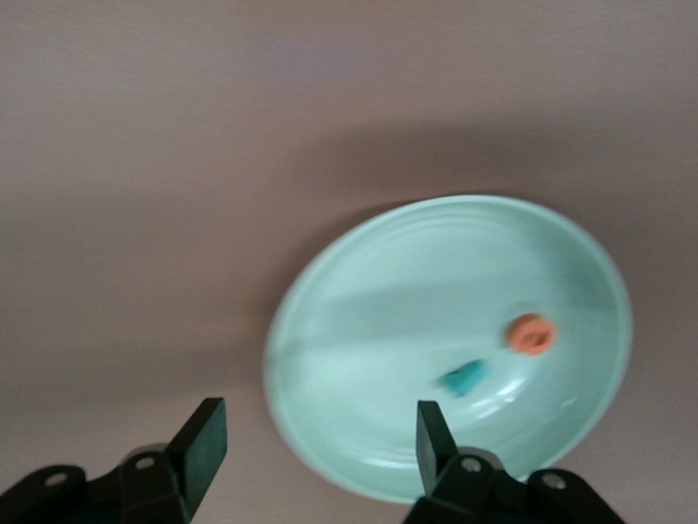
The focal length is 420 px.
Prompt: How far would I have to move to get from the teal letter located at x=468, y=378 to the surface at x=275, y=92 in a straight line, in millimetres? No need to be exact. Digits only.
Response: 192

Prompt: Camera-to-surface at x=275, y=92 range, in millimetres? No need to be exact. Digits only.
Response: 199

Prompt: Distance of the teal letter located at x=468, y=378 from the lens, in millimetres? No need to be exact. Digits only.
Response: 254

Prompt: Distance from the surface at x=237, y=319 to the surface at x=492, y=31, in millimetres? No need to be exact. Digits only.
Response: 197

Prompt: Judging from the image, how far is the surface at x=176, y=243 from the surface at x=605, y=488, in millimetres? No need to be exact. Digits only.
Response: 340

Prompt: What's the spatial distance between the surface at x=411, y=16 and the surface at x=553, y=424, in millimetres? No need to be exact. Digits only.
Response: 244

Prompt: Next: depth of the surface at x=237, y=319 minus depth of the surface at x=492, y=31. Give it in millimetres. No need to be exact. Digits only.
Response: 46

